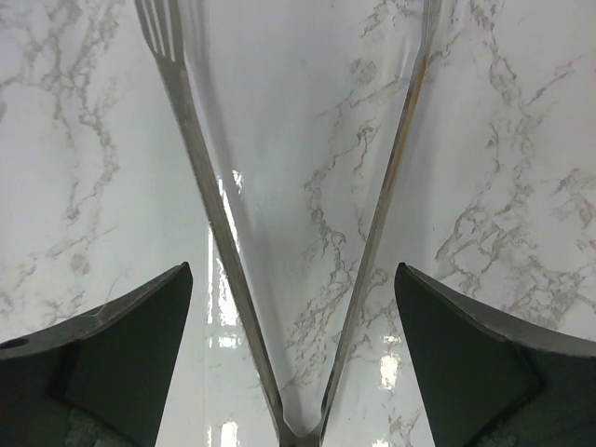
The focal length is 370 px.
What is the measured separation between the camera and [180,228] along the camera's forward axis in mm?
204

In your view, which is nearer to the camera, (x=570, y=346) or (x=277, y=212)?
(x=570, y=346)

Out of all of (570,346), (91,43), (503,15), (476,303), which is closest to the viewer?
(570,346)

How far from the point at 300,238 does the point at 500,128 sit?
0.113 m

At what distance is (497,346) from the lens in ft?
0.248

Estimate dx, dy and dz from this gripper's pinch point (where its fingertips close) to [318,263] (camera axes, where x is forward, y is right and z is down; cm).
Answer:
(4.7, 1.4, 0.0)

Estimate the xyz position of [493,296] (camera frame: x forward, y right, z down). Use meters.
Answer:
(0.186, 0.101, 0.037)

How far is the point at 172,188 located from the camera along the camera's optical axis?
0.202m

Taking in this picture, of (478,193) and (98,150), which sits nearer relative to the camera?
(478,193)

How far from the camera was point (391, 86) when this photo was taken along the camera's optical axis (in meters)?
0.180

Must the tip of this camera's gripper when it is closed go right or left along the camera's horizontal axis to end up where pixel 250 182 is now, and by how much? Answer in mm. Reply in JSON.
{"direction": "left", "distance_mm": 22}

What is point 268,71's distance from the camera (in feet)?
0.613

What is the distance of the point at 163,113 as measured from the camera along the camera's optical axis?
0.197 meters

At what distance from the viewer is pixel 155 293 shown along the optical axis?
11.3 cm

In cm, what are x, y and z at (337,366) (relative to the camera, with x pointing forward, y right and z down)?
(20.2, 2.3, 7.9)

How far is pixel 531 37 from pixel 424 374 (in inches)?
6.33

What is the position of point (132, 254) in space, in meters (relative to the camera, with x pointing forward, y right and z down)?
(0.211, -0.095, 0.018)

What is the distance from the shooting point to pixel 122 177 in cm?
20.5

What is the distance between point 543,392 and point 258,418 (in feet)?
0.610

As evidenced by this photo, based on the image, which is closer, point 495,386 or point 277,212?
point 495,386

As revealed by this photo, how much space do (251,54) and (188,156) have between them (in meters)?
0.063

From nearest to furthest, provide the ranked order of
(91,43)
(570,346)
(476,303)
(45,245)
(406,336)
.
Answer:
(570,346) < (476,303) < (406,336) < (91,43) < (45,245)

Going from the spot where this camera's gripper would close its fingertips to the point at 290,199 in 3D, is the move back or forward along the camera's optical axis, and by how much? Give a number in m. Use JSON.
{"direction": "forward", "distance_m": 0.045}

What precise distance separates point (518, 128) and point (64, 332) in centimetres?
19.8

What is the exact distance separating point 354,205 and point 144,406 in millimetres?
129

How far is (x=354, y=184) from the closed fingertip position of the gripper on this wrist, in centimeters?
6.5

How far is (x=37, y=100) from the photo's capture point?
206 millimetres
